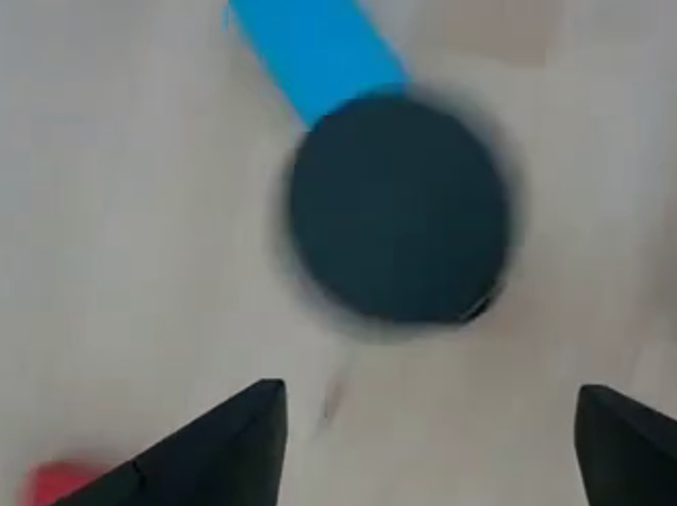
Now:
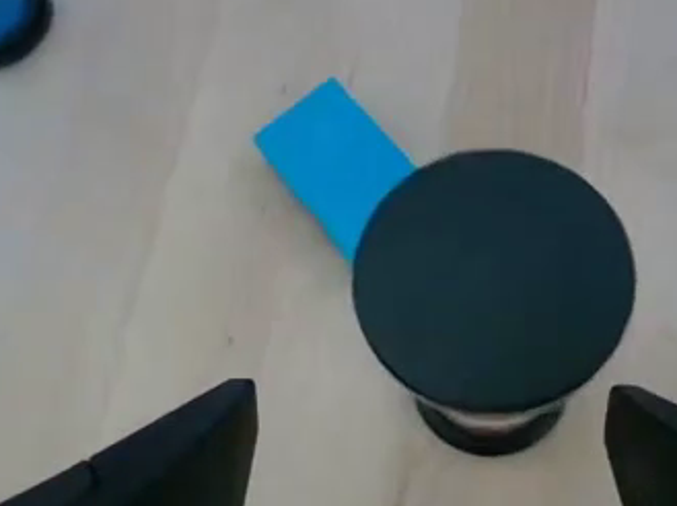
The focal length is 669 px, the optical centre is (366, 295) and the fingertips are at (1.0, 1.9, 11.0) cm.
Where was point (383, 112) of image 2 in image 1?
out of view
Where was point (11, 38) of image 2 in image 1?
out of view
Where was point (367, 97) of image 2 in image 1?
out of view
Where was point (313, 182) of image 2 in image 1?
[284, 56]
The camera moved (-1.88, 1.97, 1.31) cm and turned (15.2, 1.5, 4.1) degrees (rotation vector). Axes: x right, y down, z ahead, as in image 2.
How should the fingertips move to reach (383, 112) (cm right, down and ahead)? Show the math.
Same point in image 1: out of view, so can't triangulate
Depth: about 23.5 cm
Right of the camera = (x - centre x) * depth / focal length = (383 - 366) * 23.5 / 669 = 0.6 cm
Down from the camera = (y - centre y) * depth / focal length = (112 - 295) * 23.5 / 669 = -6.4 cm
Offset = (right, down, depth) - fingertips = (0.6, -6.4, 23.5) - (1.0, 1.9, 11.0) = (-0.4, -8.3, 12.5) cm
Between the fingers? no
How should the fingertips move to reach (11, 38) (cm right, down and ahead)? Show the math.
Same point in image 1: out of view, so can't triangulate
Depth: about 26.0 cm
Right of the camera: about -14.0 cm
Down from the camera: about -10.1 cm
Offset = (right, down, depth) - fingertips = (-14.0, -10.1, 26.0) - (1.0, 1.9, 11.0) = (-15.0, -12.0, 15.0) cm
Between the fingers? no
